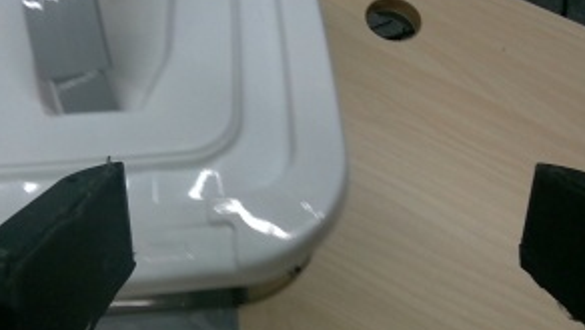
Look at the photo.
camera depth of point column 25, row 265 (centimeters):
5.8
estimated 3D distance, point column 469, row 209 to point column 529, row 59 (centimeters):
15.6
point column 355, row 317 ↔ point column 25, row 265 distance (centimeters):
25.0
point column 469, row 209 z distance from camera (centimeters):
31.4
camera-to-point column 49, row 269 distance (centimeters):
6.3
